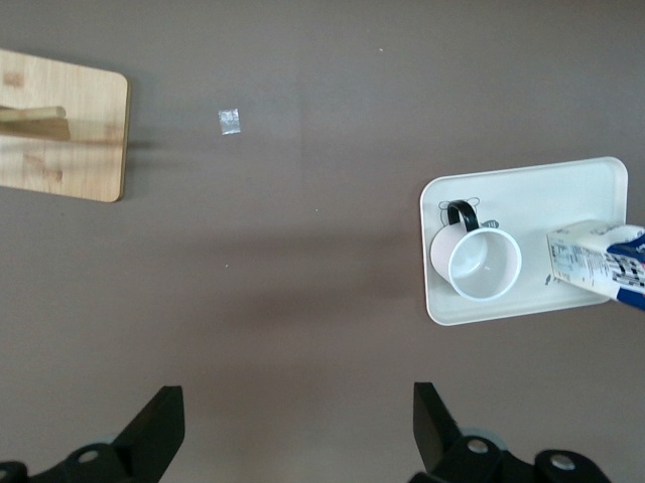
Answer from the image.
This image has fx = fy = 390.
<question>Work out how much the end effector should move sideways and vertically to point at the black handle.</question>
<answer>right 7.1 inches and up 3.3 inches</answer>
<question>How much more forward travel do the fingers need to be level with the black handle?</question>
<answer>13.7 inches</answer>
